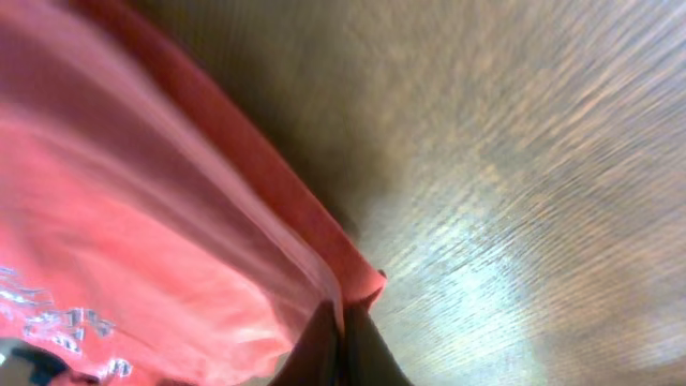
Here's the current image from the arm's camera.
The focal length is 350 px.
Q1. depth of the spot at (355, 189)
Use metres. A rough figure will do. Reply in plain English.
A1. The range from the camera to the spot at (355, 189) is 0.11m.

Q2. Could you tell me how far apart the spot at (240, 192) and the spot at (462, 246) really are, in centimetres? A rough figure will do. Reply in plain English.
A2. The spot at (462, 246) lies at a distance from the spot at (240, 192) of about 8cm.

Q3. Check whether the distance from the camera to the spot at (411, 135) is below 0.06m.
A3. Nope.

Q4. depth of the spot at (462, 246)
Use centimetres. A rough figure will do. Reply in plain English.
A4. The spot at (462, 246) appears at a camera distance of 12cm.

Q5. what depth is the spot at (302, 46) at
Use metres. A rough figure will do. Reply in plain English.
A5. Relative to the camera, the spot at (302, 46) sits at a depth of 0.09m.

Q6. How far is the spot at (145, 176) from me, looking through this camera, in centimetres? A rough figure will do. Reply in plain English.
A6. The depth of the spot at (145, 176) is 14cm.

